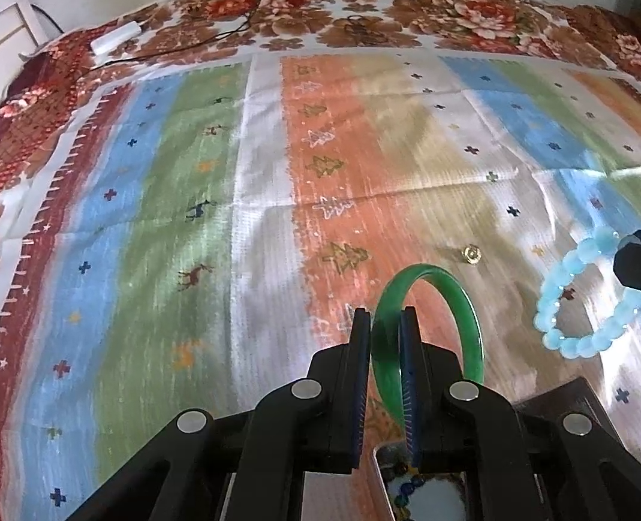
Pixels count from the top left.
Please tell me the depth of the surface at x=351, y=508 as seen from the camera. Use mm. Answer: Approx. 201 mm
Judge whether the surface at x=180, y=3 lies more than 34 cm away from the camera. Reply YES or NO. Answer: YES
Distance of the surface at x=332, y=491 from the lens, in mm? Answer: Approx. 210 mm
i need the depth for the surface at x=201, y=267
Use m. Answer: Approx. 0.333 m
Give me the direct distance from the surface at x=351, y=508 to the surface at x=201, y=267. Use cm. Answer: Approx. 23.8 cm
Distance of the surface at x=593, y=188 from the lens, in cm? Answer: Approx. 38.0 cm
